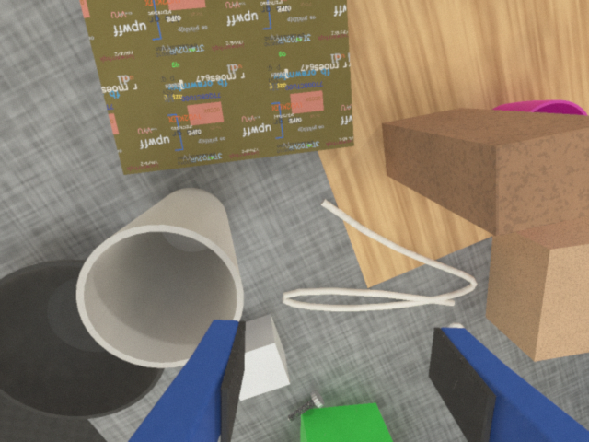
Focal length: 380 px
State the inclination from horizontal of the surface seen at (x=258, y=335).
90°
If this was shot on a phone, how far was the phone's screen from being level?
20°
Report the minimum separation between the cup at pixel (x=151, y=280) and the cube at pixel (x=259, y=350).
7 cm
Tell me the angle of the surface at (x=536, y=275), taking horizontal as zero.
90°
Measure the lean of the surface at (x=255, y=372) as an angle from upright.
90°
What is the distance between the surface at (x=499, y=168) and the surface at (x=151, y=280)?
20 cm
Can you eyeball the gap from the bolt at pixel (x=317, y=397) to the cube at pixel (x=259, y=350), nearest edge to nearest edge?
5 cm
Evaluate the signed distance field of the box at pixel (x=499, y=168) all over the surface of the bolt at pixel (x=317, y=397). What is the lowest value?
20 cm
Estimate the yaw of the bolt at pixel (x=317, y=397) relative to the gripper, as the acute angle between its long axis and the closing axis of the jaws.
39°
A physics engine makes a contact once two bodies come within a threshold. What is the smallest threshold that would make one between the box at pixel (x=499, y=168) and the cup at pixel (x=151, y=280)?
11 cm
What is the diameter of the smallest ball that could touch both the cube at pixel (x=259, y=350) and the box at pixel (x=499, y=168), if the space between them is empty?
14 cm
